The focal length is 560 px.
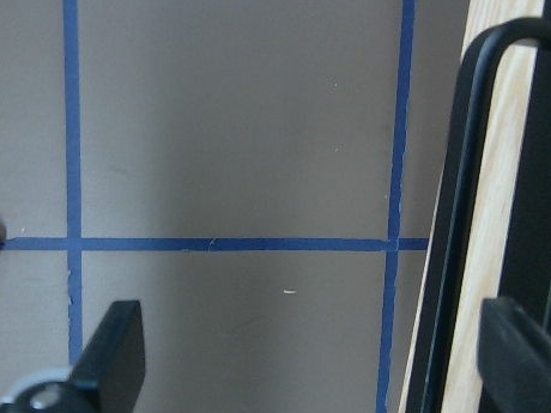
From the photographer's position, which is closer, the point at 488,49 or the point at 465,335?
the point at 488,49

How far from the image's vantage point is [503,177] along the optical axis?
0.25m

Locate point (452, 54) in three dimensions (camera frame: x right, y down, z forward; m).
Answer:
(0.133, -0.114, 0.417)

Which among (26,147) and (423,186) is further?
(423,186)

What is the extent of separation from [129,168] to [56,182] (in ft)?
0.17

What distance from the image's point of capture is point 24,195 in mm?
399

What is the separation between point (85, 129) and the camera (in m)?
0.40

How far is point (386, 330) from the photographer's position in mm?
454

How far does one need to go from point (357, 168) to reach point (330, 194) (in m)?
0.03

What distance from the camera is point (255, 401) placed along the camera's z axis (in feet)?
1.48

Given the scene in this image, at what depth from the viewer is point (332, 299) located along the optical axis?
1.454ft

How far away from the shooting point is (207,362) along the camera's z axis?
0.44m

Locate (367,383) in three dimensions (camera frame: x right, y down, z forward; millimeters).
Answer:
(74, 143, 461)

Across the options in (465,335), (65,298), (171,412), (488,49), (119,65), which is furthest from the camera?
(171,412)

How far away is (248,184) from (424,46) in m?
0.17

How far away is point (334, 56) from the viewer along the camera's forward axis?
407 mm

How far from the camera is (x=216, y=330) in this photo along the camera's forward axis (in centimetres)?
43.7

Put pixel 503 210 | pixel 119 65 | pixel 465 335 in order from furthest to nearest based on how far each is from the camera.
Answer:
pixel 119 65 > pixel 465 335 > pixel 503 210

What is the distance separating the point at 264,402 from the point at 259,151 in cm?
20.0

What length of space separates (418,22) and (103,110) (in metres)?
0.24

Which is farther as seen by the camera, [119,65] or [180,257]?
[180,257]

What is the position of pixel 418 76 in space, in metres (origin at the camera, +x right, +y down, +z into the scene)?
(0.107, -0.098, 0.417)

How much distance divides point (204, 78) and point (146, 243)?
0.13m
